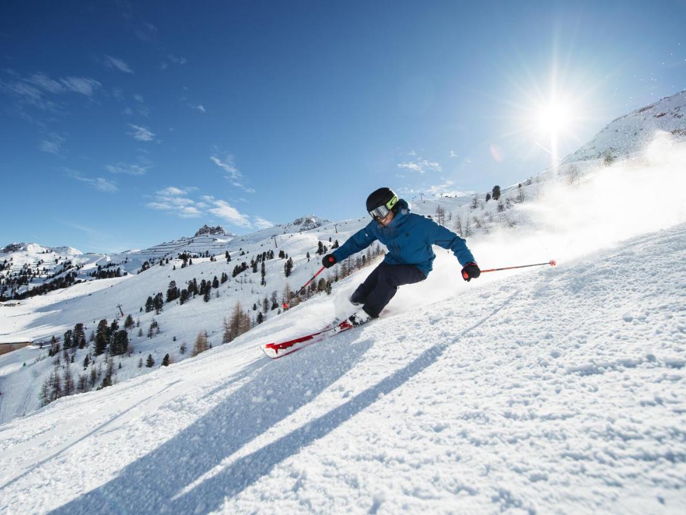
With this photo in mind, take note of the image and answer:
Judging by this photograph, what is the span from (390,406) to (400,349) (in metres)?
0.99

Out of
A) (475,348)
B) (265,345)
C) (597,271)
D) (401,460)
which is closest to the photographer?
(401,460)

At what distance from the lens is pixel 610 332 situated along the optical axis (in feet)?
7.44

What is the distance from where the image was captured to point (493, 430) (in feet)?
5.47

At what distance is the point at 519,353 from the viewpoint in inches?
94.3

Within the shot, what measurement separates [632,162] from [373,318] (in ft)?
168

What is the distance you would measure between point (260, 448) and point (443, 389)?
1388 millimetres

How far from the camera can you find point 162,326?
6760cm

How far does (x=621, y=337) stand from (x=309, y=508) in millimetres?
2311

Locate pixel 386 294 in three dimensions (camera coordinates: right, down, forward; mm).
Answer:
(675, 597, 4781)

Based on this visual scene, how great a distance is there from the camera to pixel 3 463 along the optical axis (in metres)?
2.85

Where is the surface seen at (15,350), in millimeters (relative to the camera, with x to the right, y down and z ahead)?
(-80081, 22901, 68993)

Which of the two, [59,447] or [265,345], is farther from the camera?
[265,345]

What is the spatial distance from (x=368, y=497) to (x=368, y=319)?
332 centimetres

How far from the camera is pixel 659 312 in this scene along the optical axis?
2328 millimetres

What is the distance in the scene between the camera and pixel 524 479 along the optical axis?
4.30ft

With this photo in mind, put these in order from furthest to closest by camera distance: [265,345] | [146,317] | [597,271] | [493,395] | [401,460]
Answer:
[146,317] > [265,345] > [597,271] > [493,395] > [401,460]

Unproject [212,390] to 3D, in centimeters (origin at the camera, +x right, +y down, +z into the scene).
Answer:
(-151, 153, 334)

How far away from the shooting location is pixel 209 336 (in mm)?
56928

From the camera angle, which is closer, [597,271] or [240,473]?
[240,473]

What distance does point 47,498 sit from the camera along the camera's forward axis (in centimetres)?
205

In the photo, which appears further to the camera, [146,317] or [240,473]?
[146,317]

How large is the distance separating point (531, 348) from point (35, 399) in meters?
68.8
